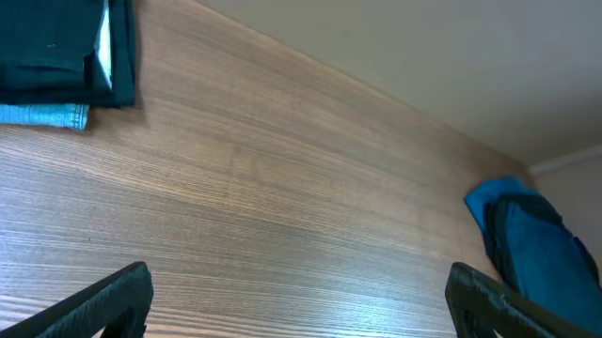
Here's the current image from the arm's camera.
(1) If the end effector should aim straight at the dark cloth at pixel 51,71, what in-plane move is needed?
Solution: left: 235 millimeters, then up: 30 millimeters
